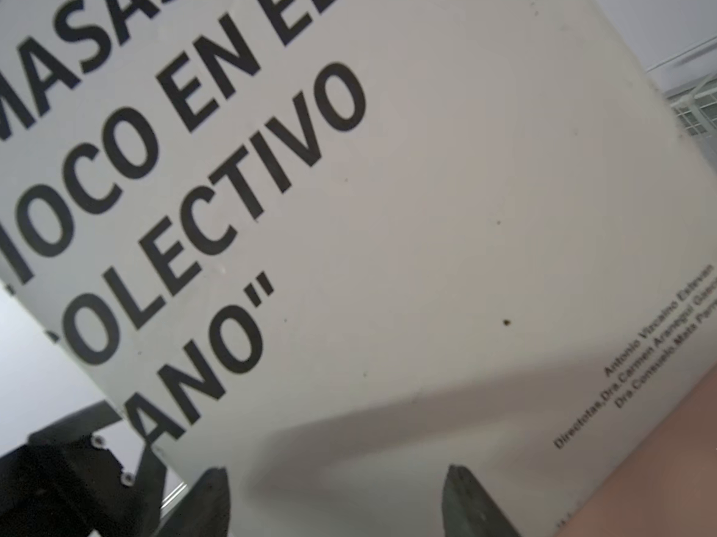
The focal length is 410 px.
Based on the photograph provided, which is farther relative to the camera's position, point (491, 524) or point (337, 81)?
point (337, 81)

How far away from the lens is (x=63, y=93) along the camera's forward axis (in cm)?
8.7

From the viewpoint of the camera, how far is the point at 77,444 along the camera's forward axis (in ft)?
0.564

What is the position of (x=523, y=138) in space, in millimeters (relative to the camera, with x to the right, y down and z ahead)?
(43, -32, 111)

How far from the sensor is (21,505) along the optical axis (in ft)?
0.518

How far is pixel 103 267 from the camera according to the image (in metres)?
0.091

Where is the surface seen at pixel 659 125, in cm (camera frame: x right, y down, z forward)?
(8.2, -3.7, 11.7)

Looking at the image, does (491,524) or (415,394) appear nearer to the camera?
(491,524)

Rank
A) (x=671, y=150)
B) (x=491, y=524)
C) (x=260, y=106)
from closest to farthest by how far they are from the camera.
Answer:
1. (x=491, y=524)
2. (x=260, y=106)
3. (x=671, y=150)

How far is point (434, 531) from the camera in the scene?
0.110 m

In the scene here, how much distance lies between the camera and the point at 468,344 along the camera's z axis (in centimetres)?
11.0

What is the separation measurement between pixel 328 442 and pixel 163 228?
0.063 meters

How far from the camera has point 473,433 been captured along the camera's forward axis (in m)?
0.111

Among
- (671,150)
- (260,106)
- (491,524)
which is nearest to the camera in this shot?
(491,524)

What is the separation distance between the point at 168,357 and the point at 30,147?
5.4cm

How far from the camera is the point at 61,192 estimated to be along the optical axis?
0.088 metres

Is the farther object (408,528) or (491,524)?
(408,528)

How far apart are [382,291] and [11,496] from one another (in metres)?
0.171

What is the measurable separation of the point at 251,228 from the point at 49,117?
5.0 centimetres

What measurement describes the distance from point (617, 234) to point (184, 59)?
0.392 feet

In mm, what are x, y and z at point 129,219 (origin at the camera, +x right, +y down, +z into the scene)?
(-53, -11, 92)

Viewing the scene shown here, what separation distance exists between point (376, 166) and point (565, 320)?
6.4cm

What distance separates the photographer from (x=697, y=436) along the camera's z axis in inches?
4.29
